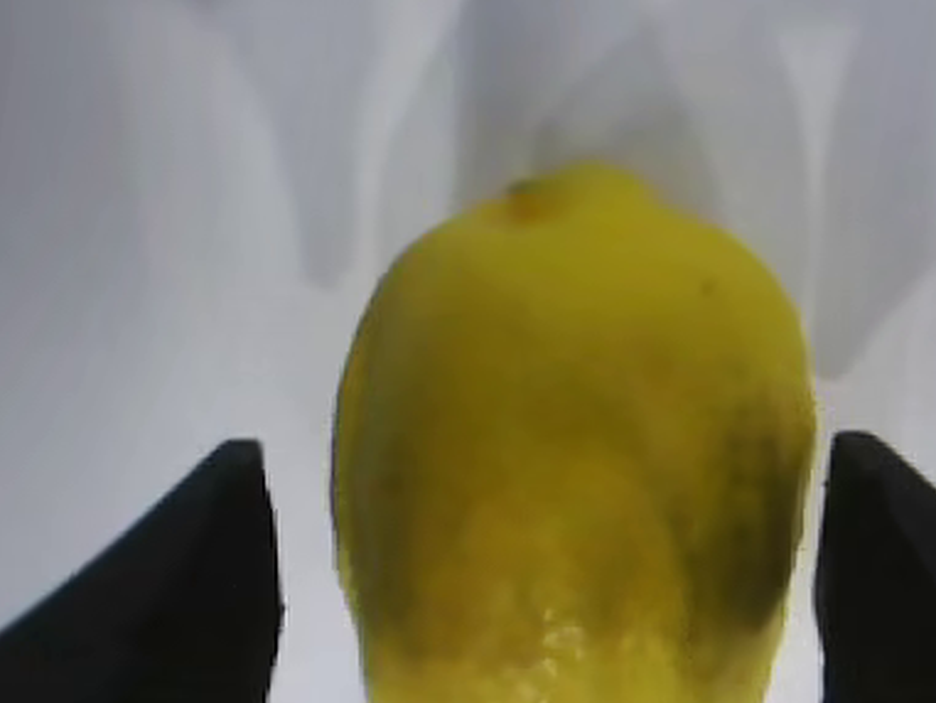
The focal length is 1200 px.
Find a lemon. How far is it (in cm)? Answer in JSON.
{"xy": [576, 424], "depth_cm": 10.6}
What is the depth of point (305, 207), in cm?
14.2
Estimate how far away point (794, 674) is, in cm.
15.4
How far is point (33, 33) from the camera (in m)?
0.141
